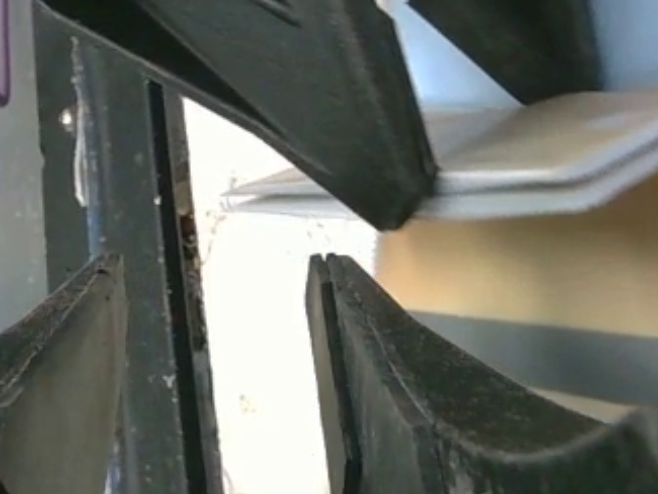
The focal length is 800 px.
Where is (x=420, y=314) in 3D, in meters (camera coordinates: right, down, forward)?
(0.023, 0.017, 0.214)

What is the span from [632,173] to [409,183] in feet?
0.103

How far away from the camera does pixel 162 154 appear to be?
334 millimetres

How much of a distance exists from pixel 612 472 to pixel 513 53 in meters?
0.145

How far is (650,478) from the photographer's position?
0.035 meters

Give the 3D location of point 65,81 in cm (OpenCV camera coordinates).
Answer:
(-13.9, -8.7, 40.4)

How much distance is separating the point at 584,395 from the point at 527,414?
4.20 inches

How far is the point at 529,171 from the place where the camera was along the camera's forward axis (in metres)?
0.113

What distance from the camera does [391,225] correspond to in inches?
5.14

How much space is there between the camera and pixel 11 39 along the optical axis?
47.5cm

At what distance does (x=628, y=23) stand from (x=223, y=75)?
80mm

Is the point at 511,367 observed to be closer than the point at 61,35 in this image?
Yes

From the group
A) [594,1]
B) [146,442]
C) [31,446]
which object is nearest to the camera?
[31,446]

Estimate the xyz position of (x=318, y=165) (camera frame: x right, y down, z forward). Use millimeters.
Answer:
(-2, -14, 131)

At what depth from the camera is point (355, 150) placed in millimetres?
125

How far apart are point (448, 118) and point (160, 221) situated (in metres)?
0.180

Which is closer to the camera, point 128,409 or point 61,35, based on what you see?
point 128,409

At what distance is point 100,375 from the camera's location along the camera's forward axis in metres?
0.121

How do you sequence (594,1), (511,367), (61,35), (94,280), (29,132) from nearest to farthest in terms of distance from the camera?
1. (94,280)
2. (594,1)
3. (511,367)
4. (61,35)
5. (29,132)

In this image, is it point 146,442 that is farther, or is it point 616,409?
point 146,442

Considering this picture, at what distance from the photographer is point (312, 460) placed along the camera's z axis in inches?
9.84

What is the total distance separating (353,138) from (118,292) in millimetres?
48

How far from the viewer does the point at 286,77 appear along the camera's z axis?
0.126 metres
